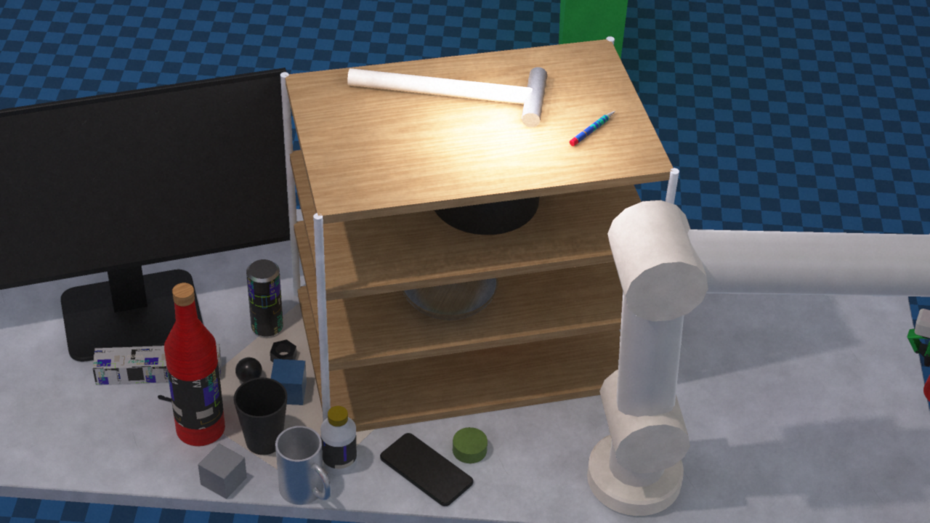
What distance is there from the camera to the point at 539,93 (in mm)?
2335

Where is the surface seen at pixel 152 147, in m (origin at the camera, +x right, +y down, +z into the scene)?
(-0.473, -0.173, 2.425)

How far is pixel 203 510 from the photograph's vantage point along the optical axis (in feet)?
7.895

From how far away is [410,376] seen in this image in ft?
8.394

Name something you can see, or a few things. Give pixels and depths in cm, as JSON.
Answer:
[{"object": "block", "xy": [291, 378], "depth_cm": 250.1}]

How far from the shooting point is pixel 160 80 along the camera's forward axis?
4582 millimetres

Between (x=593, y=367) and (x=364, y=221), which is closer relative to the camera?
(x=364, y=221)

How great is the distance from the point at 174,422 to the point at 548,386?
0.592 metres

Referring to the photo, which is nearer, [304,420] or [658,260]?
[658,260]

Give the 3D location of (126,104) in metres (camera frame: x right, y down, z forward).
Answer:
(-0.500, -0.231, 2.358)

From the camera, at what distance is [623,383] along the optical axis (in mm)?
2261

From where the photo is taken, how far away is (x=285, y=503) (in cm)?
239.0

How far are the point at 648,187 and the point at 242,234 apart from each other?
192.3 cm

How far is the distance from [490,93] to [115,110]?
0.553 meters

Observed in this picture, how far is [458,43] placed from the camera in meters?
4.758

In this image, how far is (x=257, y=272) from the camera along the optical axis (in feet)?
8.368

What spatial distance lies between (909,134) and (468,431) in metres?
2.472
